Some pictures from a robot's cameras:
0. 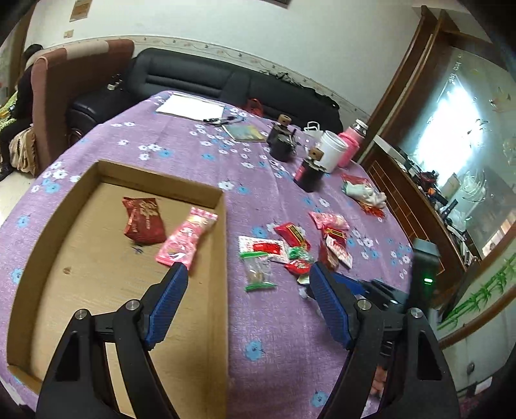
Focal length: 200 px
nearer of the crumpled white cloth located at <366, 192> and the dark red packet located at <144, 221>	the dark red packet
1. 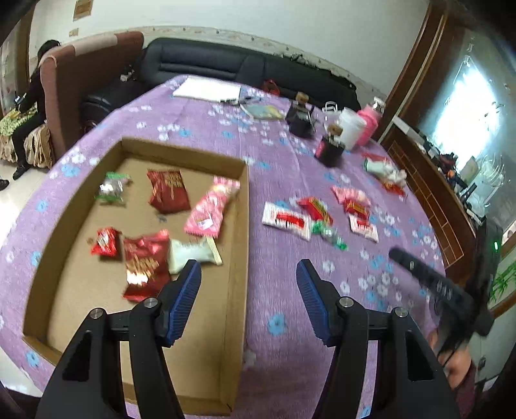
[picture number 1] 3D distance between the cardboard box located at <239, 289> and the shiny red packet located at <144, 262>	93 millimeters
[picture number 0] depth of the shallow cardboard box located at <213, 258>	228 millimeters
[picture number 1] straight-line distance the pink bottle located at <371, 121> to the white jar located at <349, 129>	141 millimeters
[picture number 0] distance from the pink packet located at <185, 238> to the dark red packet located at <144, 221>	54 millimeters
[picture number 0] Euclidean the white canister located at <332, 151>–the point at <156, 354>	576 millimeters
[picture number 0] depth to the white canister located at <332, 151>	506 millimeters
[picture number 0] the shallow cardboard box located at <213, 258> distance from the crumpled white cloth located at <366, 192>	446 millimeters
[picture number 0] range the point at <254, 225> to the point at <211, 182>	106 millimeters
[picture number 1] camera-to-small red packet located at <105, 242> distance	165 millimeters
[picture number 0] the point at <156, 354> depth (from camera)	136 millimeters
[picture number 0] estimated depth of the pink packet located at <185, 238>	222 millimeters
